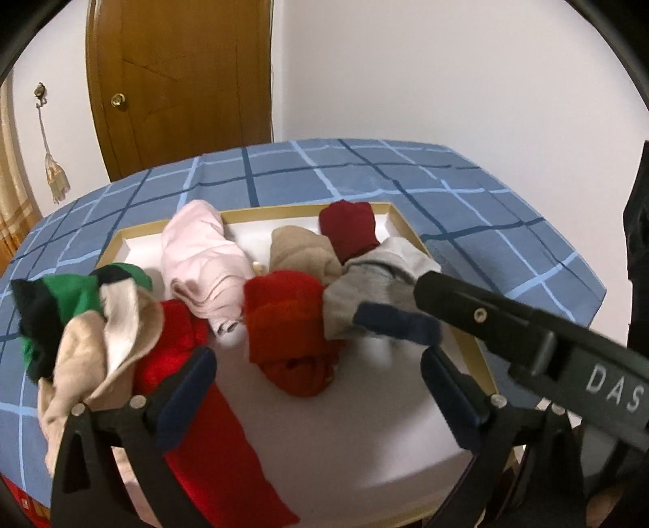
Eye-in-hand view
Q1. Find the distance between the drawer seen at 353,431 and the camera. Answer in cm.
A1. 13

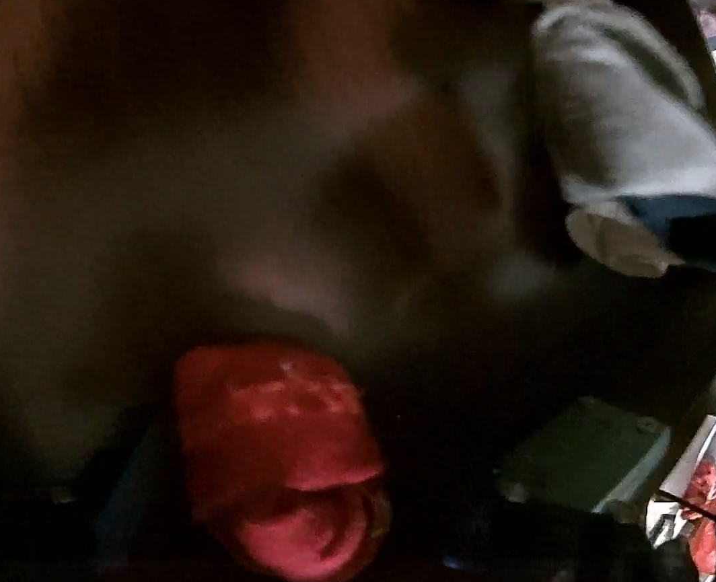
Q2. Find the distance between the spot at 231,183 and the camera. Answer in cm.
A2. 10

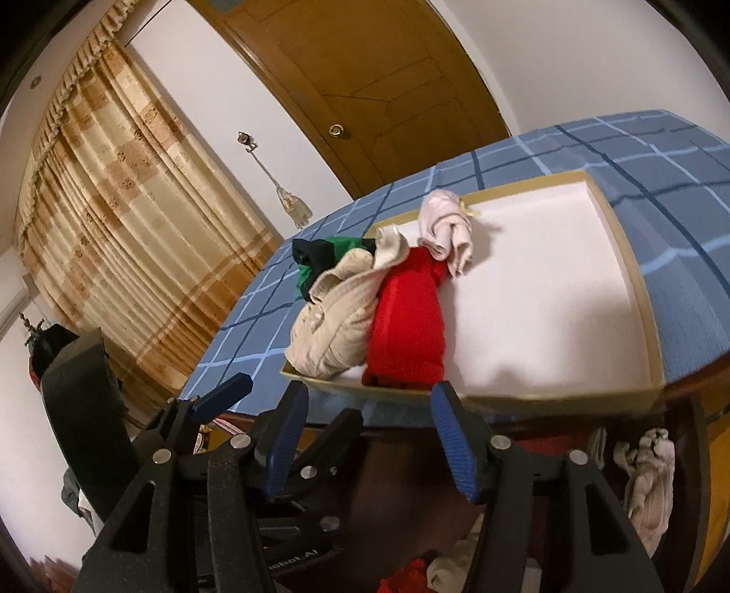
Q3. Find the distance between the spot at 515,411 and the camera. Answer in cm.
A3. 14

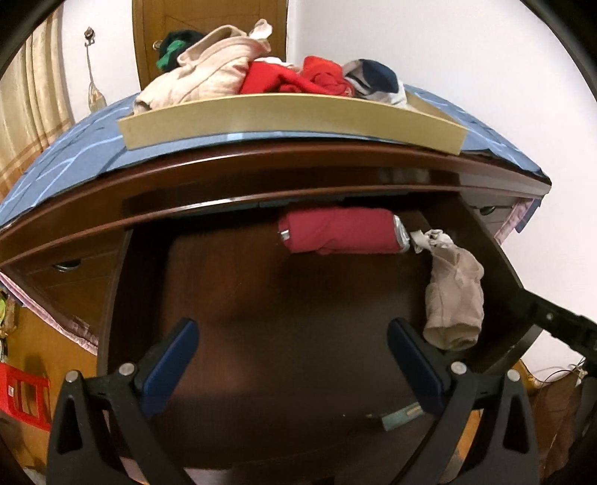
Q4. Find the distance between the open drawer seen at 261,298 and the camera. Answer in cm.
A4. 23

